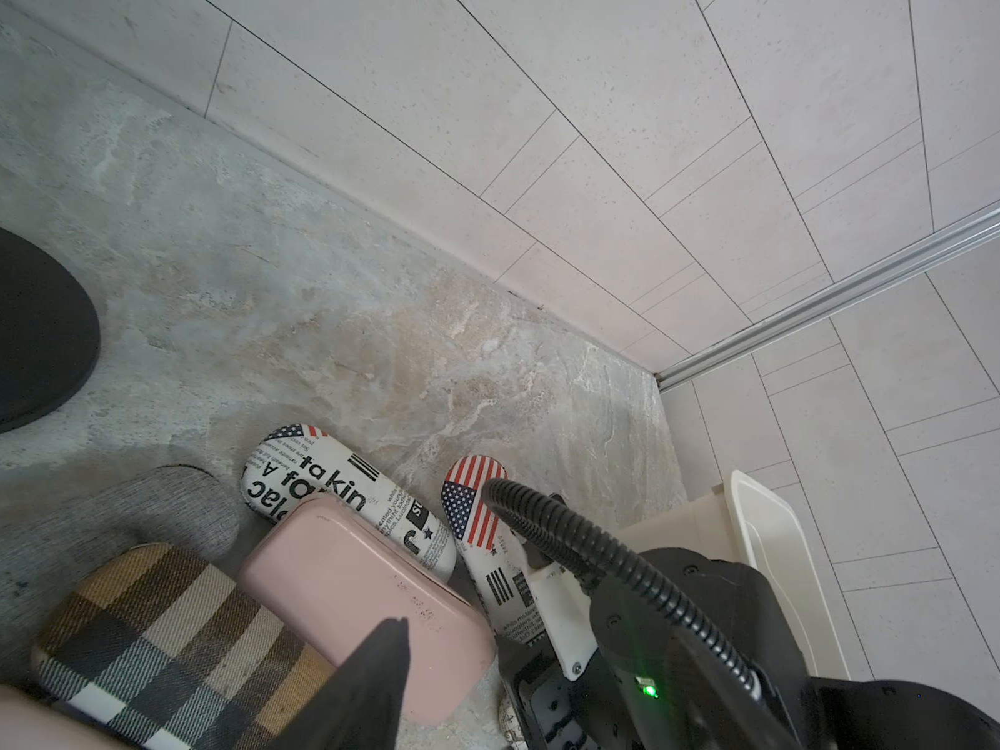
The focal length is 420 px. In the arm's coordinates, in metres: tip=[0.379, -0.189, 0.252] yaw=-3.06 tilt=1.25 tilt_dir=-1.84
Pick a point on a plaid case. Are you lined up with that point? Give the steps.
Plaid case: at (160, 652)
Spot straight below the gripper: (261, 680)
Error right in the image: about -0.045 m
Error up in the image: about 0.007 m
Image right, in the arm's axes = (cos(yaw), sin(yaw)) = (cos(-3.06), sin(-3.06)) = (-0.997, -0.082)
Image up, in the arm's axes = (-sin(yaw), cos(yaw)) = (0.082, -0.997)
Move = error right * image right + error up * image up = -0.045 * (-0.997, -0.082) + 0.007 * (0.082, -0.997) = (0.045, -0.003) m
New position = tip + move = (0.379, -0.189) + (0.045, -0.003) = (0.424, -0.192) m
Length of the move = sqrt(0.045^2 + (-0.003)^2) = 0.045 m
Lined up (within 0.02 m)? 0.045 >= 0.02, so no
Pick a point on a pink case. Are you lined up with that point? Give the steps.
Pink case: at (335, 579)
Spot straight below the gripper: (261, 680)
Error right in the image: about 0.023 m
Error up in the image: about 0.048 m
Image right, in the arm's axes = (cos(yaw), sin(yaw)) = (cos(-3.06), sin(-3.06)) = (-0.997, -0.082)
Image up, in the arm's axes = (-sin(yaw), cos(yaw)) = (0.082, -0.997)
Move = error right * image right + error up * image up = 0.023 * (-0.997, -0.082) + 0.048 * (0.082, -0.997) = (-0.019, -0.050) m
New position = tip + move = (0.379, -0.189) + (-0.019, -0.050) = (0.360, -0.239) m
Length of the move = sqrt((-0.019)^2 + (-0.050)^2) = 0.053 m
Lined up (within 0.02 m)? 0.053 >= 0.02, so no
